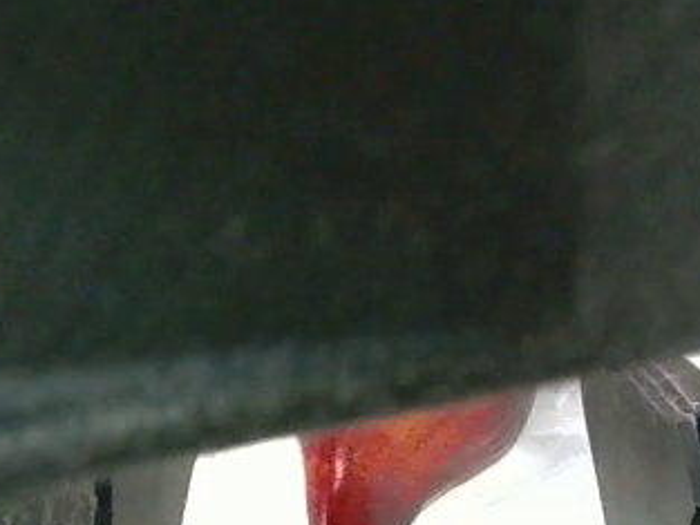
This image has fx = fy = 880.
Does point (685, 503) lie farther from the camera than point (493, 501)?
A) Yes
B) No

B

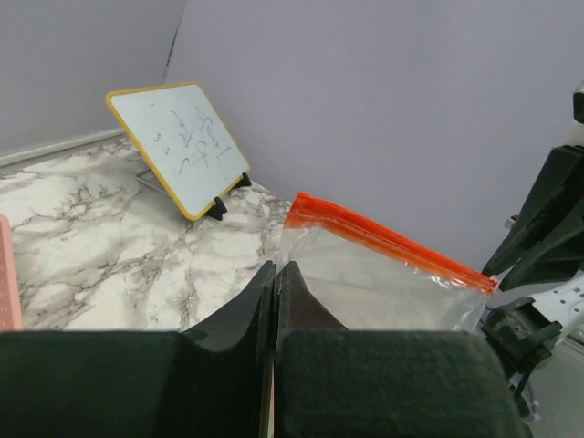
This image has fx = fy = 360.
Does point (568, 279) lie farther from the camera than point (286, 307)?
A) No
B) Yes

B

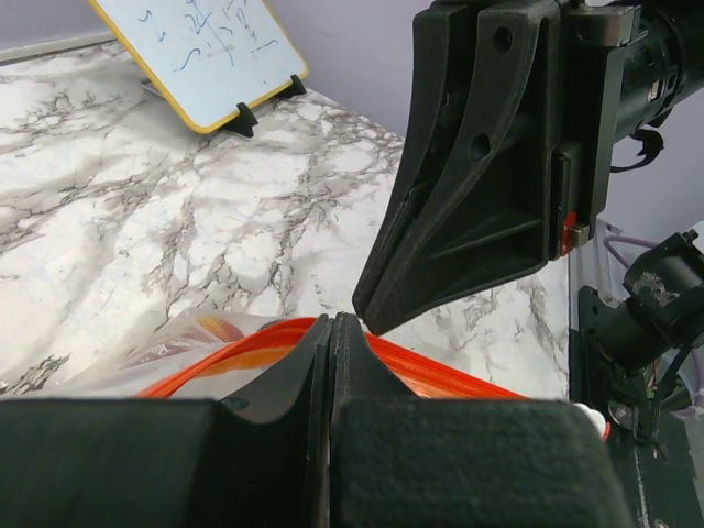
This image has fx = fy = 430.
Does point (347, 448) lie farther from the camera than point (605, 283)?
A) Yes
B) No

B

